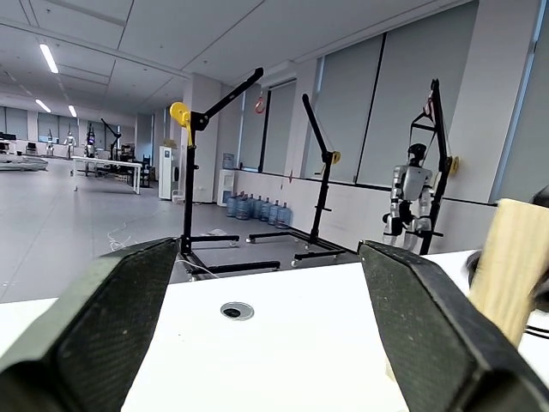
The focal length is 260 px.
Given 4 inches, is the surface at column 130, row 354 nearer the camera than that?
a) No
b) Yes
b)
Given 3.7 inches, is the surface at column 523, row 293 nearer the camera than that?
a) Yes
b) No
b)
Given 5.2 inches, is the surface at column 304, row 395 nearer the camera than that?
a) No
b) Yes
a)
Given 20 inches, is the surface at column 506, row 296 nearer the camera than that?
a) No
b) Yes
b)
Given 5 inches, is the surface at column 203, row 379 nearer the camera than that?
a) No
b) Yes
a)
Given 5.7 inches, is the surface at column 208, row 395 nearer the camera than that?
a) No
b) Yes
a)
